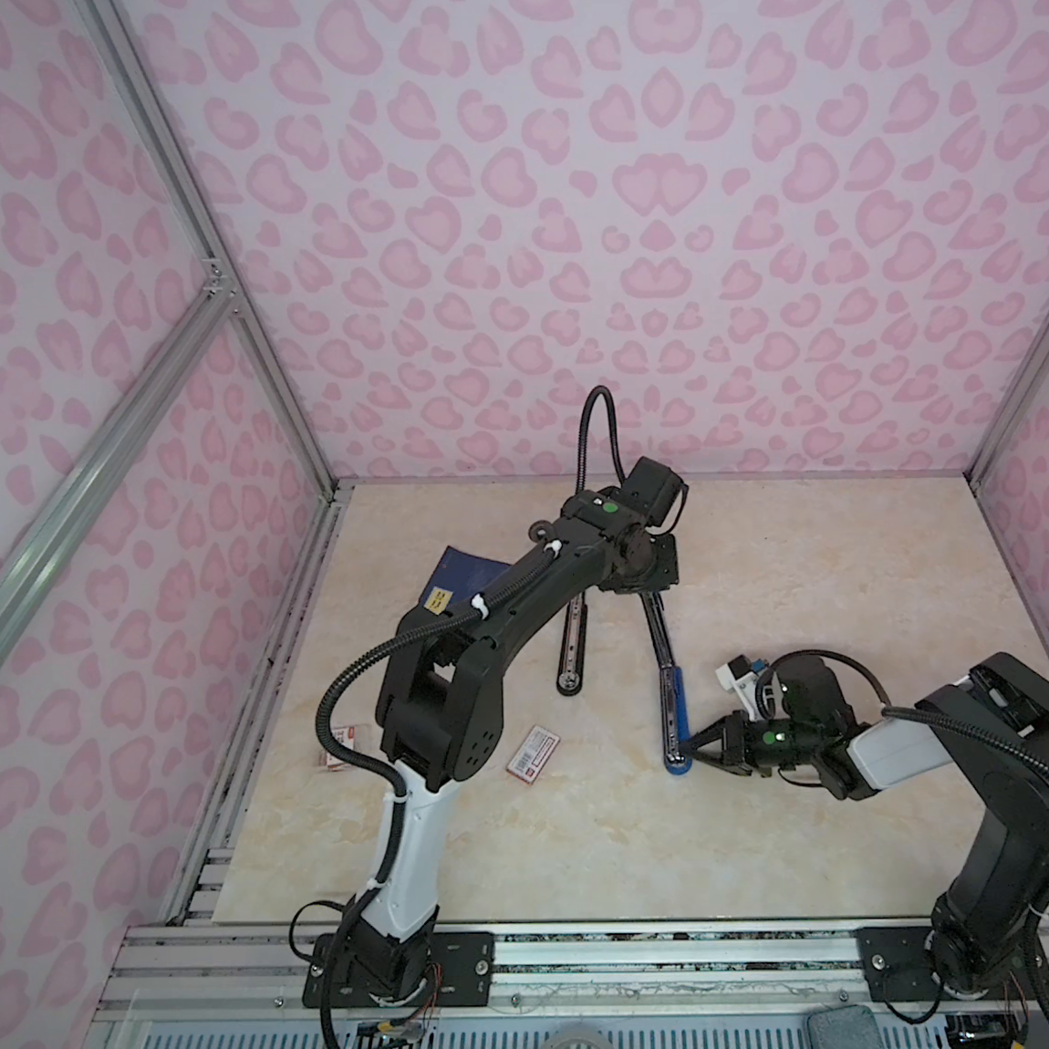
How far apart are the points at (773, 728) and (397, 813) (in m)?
0.452
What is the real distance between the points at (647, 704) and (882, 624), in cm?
38.4
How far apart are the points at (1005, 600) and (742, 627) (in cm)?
42.0
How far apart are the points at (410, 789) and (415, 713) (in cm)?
7.1
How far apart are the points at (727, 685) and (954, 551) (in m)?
0.512
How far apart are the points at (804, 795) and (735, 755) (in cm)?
13.5
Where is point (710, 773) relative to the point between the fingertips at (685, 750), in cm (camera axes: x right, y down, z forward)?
3.1, 2.6, -1.4
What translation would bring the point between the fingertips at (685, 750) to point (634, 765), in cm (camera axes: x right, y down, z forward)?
-6.8, 1.9, -0.6
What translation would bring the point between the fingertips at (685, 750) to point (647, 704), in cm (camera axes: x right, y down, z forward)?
-4.8, -4.6, 6.0
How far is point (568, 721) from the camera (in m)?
0.942
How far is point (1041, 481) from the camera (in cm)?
110.9
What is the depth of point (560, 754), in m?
0.907
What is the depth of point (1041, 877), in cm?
56.6
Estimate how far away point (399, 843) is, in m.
0.592
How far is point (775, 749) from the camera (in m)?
0.816
